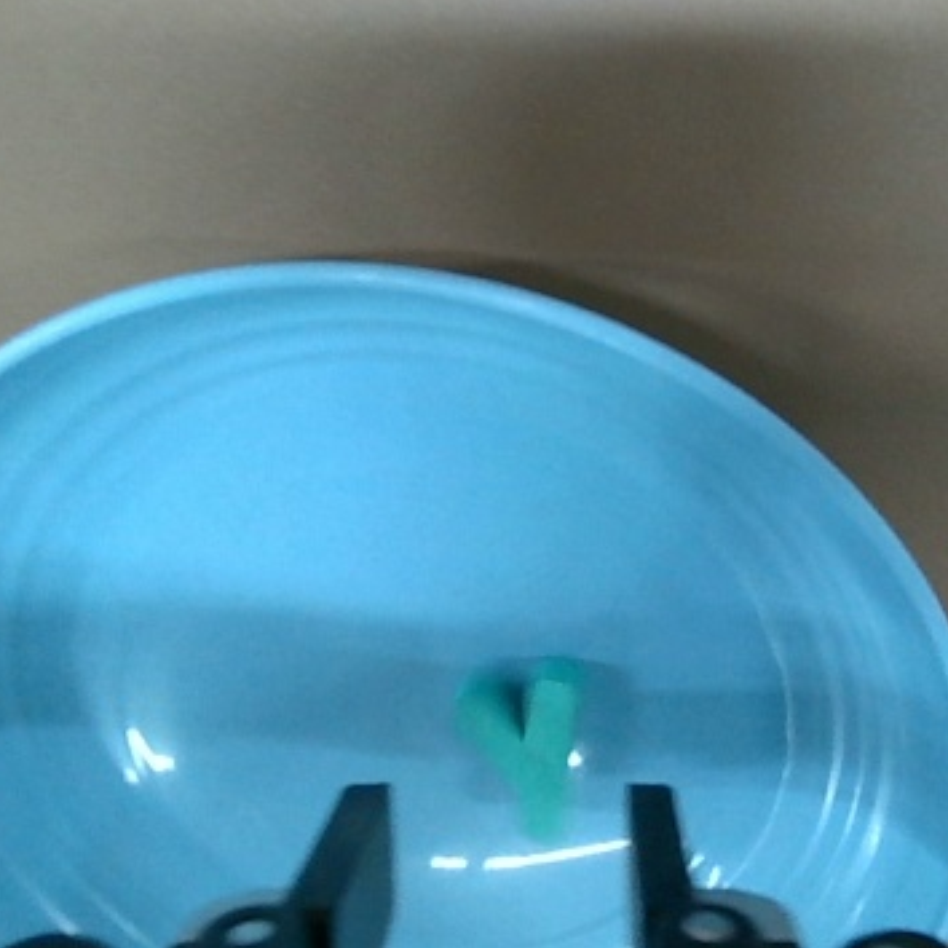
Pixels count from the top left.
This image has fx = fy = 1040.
Q: In the gripper's frame of reference, is the blue plate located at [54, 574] up or down from the jaws' axis, and how much in inches? Reply in plain English.
A: Move 1.6 inches up.
Q: Does reaching the blue plate mean moving the hand left or right? Reply in plain English.
A: Going by the photo, left.
Q: In gripper-forward terms, how far away is the blue plate from the tips in inches? Reply in plain English.
A: Around 0.7 inches to go.
